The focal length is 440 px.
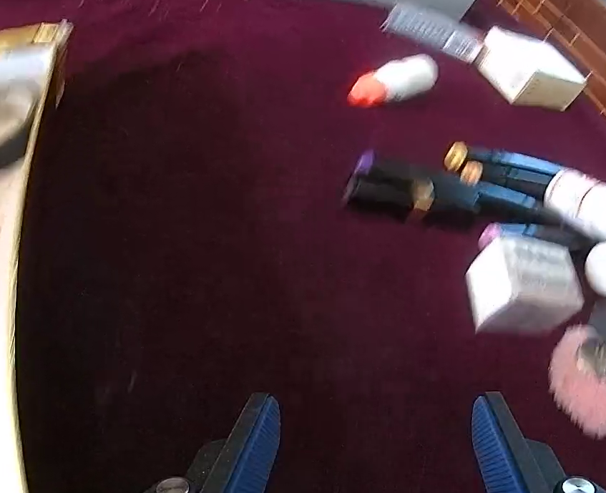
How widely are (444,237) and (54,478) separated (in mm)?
218

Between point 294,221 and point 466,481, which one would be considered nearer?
point 466,481

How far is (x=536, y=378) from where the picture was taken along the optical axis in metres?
0.190

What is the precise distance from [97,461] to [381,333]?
128mm

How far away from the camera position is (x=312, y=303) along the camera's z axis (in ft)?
0.617

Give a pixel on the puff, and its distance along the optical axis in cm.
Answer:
(592, 381), 18.2 cm

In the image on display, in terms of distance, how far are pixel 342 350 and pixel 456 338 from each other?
58 millimetres

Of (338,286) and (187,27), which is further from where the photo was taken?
(187,27)

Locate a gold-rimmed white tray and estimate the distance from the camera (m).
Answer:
[33, 44], 0.201 m

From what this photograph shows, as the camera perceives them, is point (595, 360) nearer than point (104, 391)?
No

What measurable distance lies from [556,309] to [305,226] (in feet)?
0.427

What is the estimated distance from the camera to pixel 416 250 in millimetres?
222

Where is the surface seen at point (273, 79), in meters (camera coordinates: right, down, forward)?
(-0.022, -0.112, 0.281)

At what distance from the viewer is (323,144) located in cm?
25.3

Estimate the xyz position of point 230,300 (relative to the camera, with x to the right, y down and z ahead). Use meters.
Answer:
(-0.031, 0.022, 0.180)

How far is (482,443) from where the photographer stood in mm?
95

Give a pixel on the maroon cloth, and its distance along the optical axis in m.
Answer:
(197, 267), 0.185 m

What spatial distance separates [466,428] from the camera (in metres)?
0.167

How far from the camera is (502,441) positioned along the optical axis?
83mm

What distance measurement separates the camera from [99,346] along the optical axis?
0.154m
